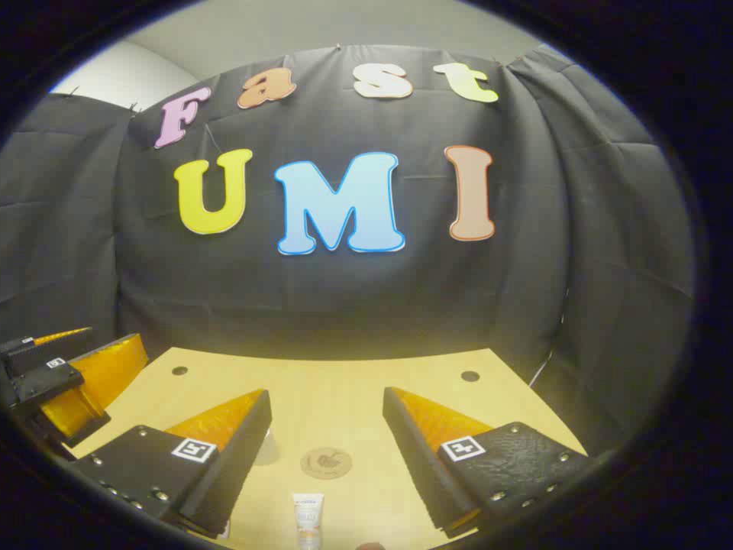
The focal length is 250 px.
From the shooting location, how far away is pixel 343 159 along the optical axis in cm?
60.2

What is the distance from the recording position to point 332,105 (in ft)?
1.85

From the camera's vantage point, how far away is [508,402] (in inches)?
15.73

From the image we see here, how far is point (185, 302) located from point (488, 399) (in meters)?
0.92

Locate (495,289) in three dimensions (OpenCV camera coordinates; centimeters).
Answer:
(40.2, 4.6, 68.6)

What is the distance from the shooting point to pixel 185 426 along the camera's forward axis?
0.219 ft

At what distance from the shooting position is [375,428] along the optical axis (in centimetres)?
36.8

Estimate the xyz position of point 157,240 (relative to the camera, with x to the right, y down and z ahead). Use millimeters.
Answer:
(-704, -145, 604)

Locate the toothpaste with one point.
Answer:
[308, 519]

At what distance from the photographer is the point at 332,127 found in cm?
58.1

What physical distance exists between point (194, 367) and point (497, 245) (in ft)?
3.08

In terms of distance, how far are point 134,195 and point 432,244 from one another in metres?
1.08

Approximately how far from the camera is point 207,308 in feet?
2.15

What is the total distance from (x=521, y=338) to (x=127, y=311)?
1.43 meters

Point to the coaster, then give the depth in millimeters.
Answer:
[326,462], 276 millimeters

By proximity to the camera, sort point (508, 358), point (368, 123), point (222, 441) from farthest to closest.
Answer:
point (508, 358) > point (368, 123) > point (222, 441)

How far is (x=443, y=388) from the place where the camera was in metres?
0.48

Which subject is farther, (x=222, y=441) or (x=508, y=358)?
(x=508, y=358)

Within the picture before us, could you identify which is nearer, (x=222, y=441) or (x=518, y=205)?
(x=222, y=441)
